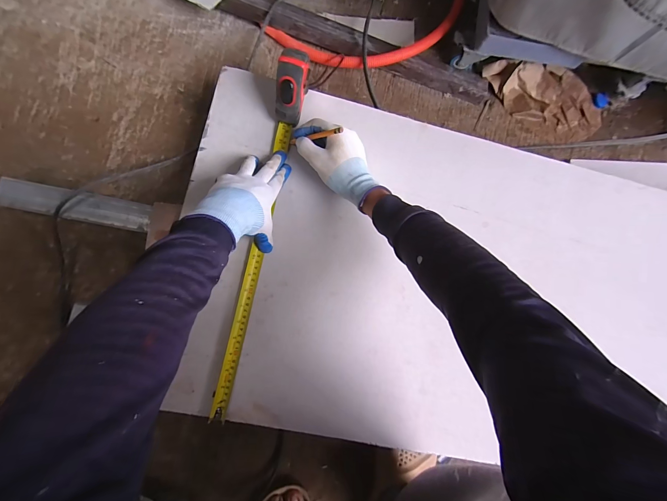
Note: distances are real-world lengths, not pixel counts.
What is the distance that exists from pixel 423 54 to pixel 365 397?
2.282 feet

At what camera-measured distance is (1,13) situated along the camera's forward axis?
1.800 feet

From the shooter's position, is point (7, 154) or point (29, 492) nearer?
point (29, 492)

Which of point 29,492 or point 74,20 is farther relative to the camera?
point 74,20

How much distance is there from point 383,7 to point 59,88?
2.271 feet

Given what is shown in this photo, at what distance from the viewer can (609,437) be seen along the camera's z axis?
159 millimetres

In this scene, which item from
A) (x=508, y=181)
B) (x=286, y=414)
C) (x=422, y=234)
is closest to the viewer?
(x=422, y=234)

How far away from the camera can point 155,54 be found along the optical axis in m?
0.578

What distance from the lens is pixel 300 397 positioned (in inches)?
17.82

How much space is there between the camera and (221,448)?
1.734 feet

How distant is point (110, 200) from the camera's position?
49.1cm

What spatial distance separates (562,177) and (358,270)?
41.3 centimetres

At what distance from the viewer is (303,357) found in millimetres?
458

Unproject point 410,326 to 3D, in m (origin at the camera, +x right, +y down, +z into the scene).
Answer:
(0.128, 0.125, 0.468)

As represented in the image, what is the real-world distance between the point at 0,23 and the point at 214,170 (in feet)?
1.761

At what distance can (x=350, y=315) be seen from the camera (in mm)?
471

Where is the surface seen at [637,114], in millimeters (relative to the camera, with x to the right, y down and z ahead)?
(697, -312, 651)

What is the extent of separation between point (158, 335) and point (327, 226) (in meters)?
0.310

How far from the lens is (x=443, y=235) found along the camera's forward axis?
323mm

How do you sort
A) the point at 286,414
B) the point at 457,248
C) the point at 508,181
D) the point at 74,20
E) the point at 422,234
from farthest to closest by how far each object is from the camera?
the point at 74,20
the point at 508,181
the point at 286,414
the point at 422,234
the point at 457,248

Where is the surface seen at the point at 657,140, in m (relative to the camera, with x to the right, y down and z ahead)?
(0.742, -0.252, 0.650)

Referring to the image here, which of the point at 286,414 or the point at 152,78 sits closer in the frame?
the point at 286,414

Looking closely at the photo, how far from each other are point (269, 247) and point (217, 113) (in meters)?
0.256
